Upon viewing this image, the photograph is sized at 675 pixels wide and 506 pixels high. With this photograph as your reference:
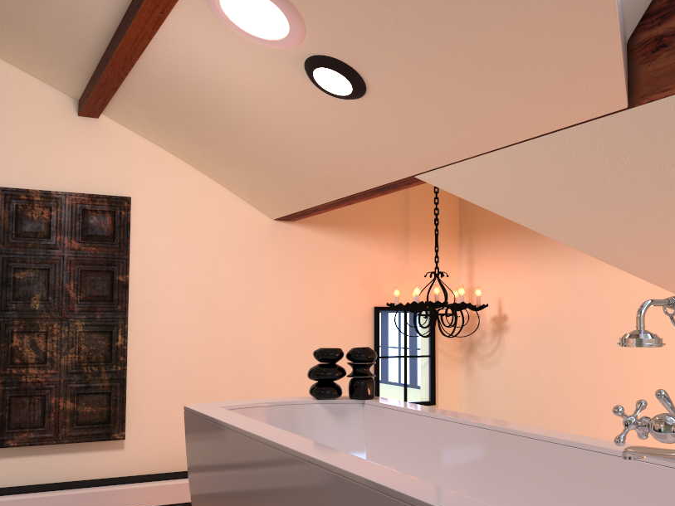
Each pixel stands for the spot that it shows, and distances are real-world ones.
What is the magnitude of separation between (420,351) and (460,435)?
7.90 ft

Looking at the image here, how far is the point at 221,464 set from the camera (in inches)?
88.7

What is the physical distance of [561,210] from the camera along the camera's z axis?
2486 mm

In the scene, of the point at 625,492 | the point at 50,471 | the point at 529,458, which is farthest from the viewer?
the point at 50,471

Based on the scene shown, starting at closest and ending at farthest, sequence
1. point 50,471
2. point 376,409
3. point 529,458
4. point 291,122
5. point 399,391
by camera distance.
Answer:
1. point 529,458
2. point 376,409
3. point 291,122
4. point 50,471
5. point 399,391

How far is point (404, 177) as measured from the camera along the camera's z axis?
10.0 feet

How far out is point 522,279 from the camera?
4.37 meters

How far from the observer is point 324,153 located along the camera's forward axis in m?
3.22

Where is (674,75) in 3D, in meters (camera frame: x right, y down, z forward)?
(0.87, -0.46, 1.94)

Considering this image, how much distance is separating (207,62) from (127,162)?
1.26 meters

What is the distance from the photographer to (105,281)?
12.5ft

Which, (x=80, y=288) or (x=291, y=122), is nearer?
(x=291, y=122)

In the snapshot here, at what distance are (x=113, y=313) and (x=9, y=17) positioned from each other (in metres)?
1.49

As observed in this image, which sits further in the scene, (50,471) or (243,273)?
(243,273)

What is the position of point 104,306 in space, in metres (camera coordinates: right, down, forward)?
(-1.21, 0.28, 3.81)

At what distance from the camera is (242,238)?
4249mm

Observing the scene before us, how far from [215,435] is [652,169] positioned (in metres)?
1.53

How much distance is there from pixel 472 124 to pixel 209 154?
1782mm

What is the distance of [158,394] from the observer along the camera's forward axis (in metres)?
3.96

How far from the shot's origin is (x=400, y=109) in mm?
2612

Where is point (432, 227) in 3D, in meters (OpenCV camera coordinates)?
(0.63, -0.17, 4.86)

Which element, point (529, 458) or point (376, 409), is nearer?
point (529, 458)

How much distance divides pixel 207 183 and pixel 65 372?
1285 millimetres
